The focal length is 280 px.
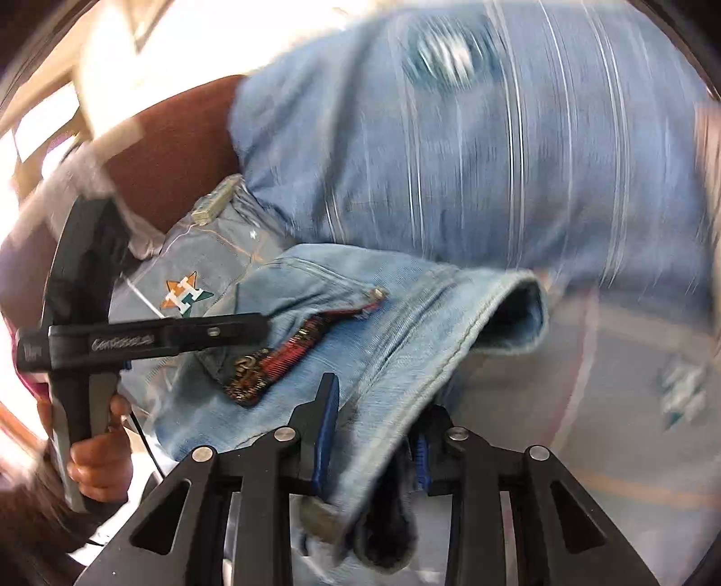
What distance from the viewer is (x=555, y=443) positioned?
0.579 ft

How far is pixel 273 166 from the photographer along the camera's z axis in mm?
478

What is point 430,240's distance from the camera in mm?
411

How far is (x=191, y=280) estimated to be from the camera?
18.04 inches

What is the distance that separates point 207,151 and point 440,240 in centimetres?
60.4

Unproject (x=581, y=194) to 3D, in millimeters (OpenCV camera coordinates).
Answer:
(271, -142, 250)

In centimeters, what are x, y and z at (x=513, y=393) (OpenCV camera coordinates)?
(13.9, 8.0, 22.7)

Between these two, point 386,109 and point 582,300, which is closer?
point 582,300

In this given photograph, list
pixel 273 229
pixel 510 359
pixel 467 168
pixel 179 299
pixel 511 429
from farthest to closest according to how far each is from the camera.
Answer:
pixel 273 229, pixel 179 299, pixel 467 168, pixel 510 359, pixel 511 429

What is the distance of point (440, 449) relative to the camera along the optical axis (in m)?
0.071

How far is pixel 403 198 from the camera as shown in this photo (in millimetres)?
394

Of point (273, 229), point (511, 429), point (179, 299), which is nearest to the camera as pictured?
point (511, 429)

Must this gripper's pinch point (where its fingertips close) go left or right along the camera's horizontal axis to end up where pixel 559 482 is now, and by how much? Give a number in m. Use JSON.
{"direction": "right", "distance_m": 0.048}

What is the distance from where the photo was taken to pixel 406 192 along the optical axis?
38.6cm

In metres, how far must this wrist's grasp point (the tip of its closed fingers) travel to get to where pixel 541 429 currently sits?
0.178

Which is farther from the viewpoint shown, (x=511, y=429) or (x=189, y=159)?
(x=189, y=159)

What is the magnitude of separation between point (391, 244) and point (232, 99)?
584 millimetres

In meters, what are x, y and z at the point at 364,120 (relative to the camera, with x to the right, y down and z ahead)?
(-0.001, -0.286, 0.358)

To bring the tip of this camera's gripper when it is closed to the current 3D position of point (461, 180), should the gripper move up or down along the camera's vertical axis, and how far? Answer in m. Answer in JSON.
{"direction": "up", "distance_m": 0.209}

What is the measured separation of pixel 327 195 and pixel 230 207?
255 millimetres

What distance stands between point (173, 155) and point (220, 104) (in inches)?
7.02

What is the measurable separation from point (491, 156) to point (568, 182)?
0.354 ft

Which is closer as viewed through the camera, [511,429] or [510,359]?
[511,429]

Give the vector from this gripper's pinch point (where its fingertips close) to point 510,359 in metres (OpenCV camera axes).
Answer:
(0.146, 0.016, 0.124)

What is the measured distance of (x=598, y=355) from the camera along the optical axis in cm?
21.4

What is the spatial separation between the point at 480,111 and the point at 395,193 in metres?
0.179

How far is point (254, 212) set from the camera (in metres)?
0.530
